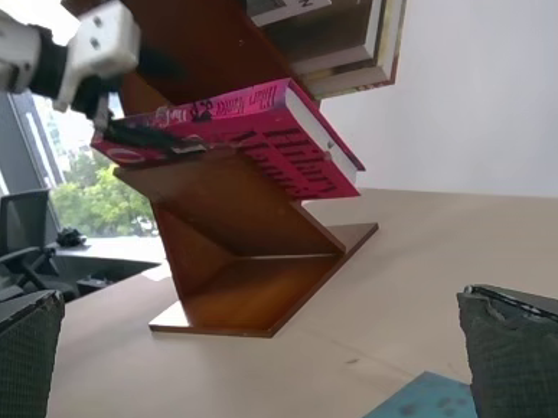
Query: How far from the camera would you say the book at (x=244, y=133) is?
Result: Roughly 0.491m from the viewpoint.
Query: What distance separates the spot at pixel (x=375, y=345) from the camera?
Result: 0.460m from the camera.
Query: Nearer to camera: the spot at pixel (x=131, y=56), or the spot at pixel (x=313, y=293)?
Result: Looks like the spot at pixel (x=131, y=56).
Query: Find the depth of the spot at pixel (x=322, y=319).
Result: 0.523m from the camera.
Query: what depth is the spot at pixel (x=242, y=127) at
Result: 0.483m.
Query: Estimate how far from the lens the spot at pixel (x=317, y=363) is.
Result: Its depth is about 0.452m.
